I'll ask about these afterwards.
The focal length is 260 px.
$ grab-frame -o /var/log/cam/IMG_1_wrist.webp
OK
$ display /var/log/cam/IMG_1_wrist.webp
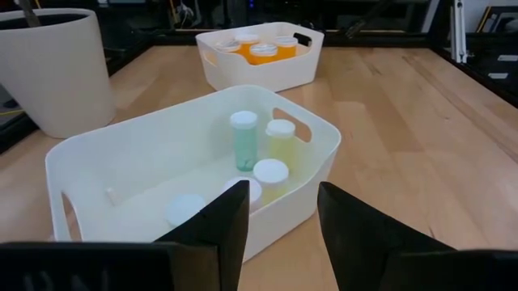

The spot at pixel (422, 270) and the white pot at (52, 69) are 38.0 centimetres apart.
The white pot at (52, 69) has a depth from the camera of 29.4 centimetres.
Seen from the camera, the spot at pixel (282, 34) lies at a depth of 52.9 centimetres.
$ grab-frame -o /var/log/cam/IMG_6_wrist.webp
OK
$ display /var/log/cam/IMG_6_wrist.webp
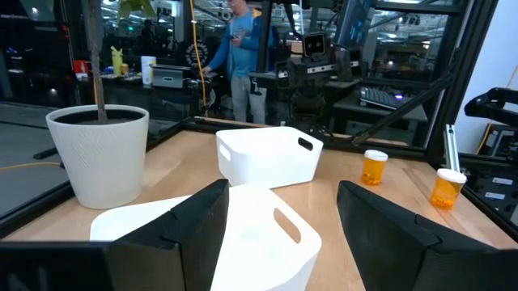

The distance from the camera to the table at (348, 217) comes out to 9.6 centimetres.
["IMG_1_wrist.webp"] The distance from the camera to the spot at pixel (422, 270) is 4.7 centimetres.
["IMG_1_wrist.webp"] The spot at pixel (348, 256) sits 7.7 centimetres from the camera.
